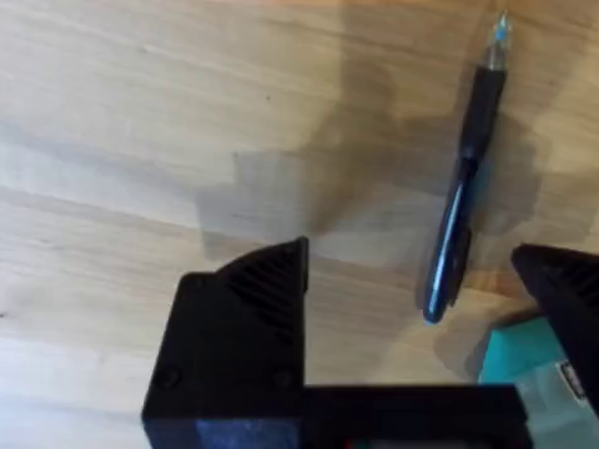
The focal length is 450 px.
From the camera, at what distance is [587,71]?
17.5 centimetres

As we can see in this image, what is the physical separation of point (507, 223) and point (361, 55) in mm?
105

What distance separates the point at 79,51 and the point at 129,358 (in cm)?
15.3

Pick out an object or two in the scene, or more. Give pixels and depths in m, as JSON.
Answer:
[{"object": "black pen", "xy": [462, 187], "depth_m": 0.190}]

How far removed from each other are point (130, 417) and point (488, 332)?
0.21 m

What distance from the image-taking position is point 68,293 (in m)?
0.22

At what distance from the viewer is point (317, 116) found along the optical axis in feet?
0.59

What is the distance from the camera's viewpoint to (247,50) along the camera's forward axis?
0.545 feet

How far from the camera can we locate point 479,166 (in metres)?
0.18

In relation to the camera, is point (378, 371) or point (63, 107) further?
point (378, 371)

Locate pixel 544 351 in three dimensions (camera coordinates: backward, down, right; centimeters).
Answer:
(-22.7, 6.4, 12.4)

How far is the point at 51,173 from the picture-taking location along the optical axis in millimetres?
187

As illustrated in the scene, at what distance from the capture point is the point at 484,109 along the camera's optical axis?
6.68 inches

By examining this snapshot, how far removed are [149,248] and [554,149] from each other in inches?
7.18

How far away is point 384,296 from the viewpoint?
22.8 cm

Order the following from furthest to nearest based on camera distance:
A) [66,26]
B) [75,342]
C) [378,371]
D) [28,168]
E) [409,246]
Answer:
[378,371]
[75,342]
[409,246]
[28,168]
[66,26]

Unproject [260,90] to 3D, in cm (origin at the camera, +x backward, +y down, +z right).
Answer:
(-17.4, -5.1, -1.5)

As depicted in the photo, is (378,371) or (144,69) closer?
(144,69)
